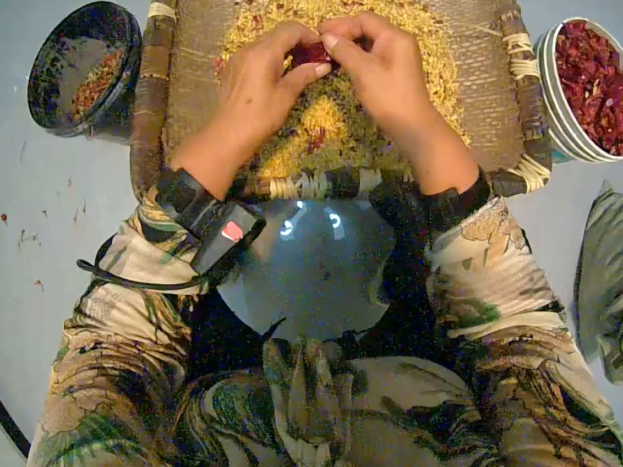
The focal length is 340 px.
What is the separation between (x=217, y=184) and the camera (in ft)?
0.90

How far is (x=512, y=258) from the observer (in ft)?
0.83

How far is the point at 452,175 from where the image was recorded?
0.828 ft

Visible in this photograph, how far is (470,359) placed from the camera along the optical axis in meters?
0.24

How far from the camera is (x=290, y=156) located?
468 mm

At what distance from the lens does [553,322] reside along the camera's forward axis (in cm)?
23.0

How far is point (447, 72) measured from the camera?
462mm

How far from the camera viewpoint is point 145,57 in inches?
16.17
